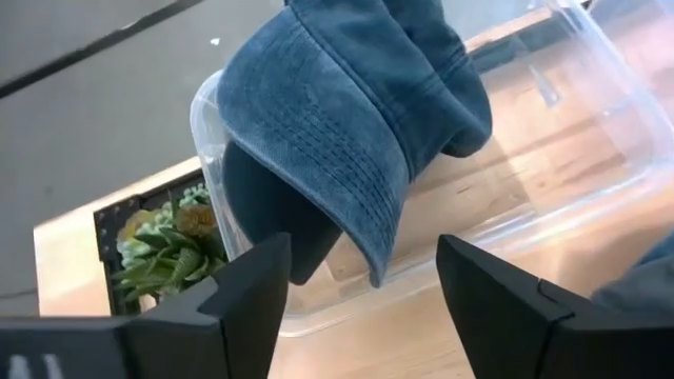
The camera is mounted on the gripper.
Relative to the cloth at pixel <639, 294>, how far left/right, up/down and forward/back is the blue hat at pixel <352, 96>, using the camera's directions?
Options: 8.1 inches right, then 4.7 inches down, then 2.8 inches back | 8.1 inches left, then 4.7 inches up, then 2.8 inches back | 8.1 inches left, then 4.7 inches down, then 2.8 inches back | 8.1 inches right, then 4.7 inches up, then 2.8 inches back
8.1 inches left, then 4.7 inches up, then 2.8 inches back
Considering only the image, should the stitched brim at pixel <310, 132> be slid left or right to align with the gripper?
Options: left | right
right
If a person carried the cloth at pixel <639, 294> to the stitched brim at pixel <310, 132>, would they be moving it farther from the camera or closer to the camera?
Options: closer | farther
closer
In image coordinates, must the cloth at pixel <639, 294> move up or down to reach the stitched brim at pixel <310, 132>?
Options: down | up
up
